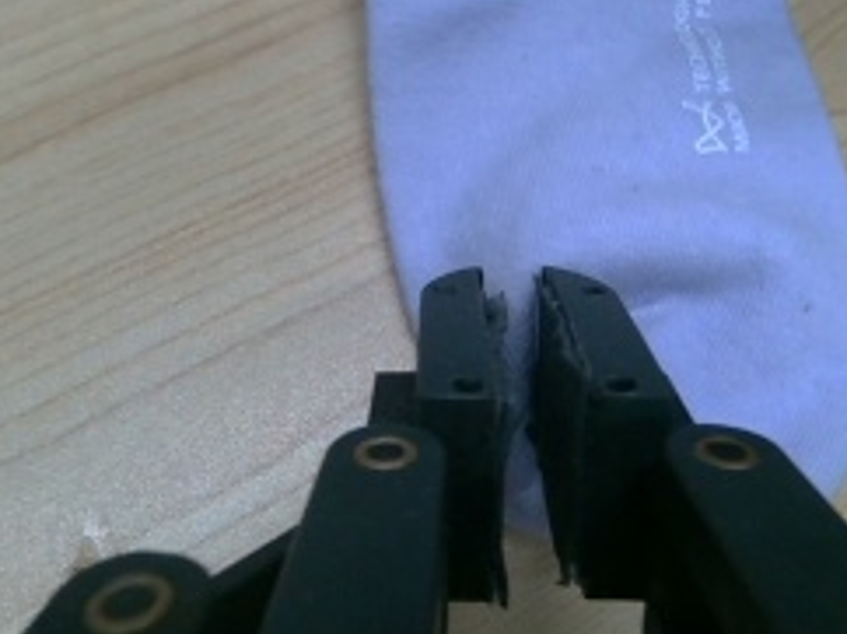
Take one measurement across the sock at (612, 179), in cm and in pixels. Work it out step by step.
Actual span: about 7.3 cm
Edge pixels: (386, 206), (838, 153)
Span in pixels = sqrt((838 - 386)^2 + (206 - 153)^2) = 455 px
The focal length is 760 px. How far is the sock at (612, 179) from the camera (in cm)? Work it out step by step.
Depth = focal length * actual span / span in pixels = 760 * 7.3 / 455 = 12.2 cm
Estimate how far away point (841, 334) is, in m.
0.101
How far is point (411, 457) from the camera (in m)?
0.070
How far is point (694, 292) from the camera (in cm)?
10.2
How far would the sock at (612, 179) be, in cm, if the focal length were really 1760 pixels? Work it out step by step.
Depth = focal length * actual span / span in pixels = 1760 * 7.3 / 455 = 28.2 cm
